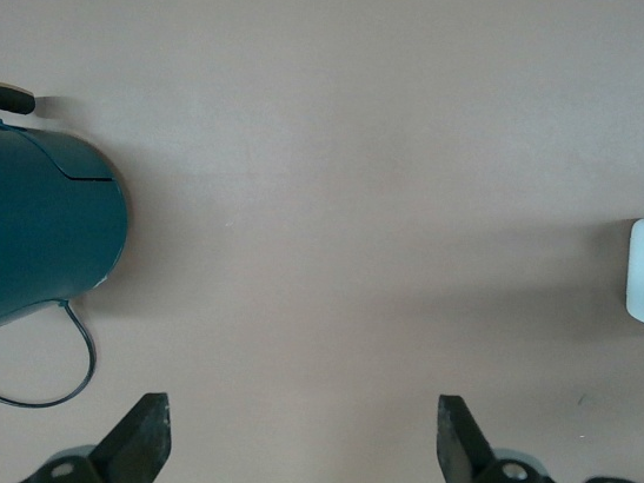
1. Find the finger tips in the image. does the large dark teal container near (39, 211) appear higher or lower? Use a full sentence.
The large dark teal container near (39, 211) is higher in the image.
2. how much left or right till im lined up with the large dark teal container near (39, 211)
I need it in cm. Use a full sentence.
Relative to the jaws, the side-to-side position of the large dark teal container near (39, 211) is 27.4 cm left.
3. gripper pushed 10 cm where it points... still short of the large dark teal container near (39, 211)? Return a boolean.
true
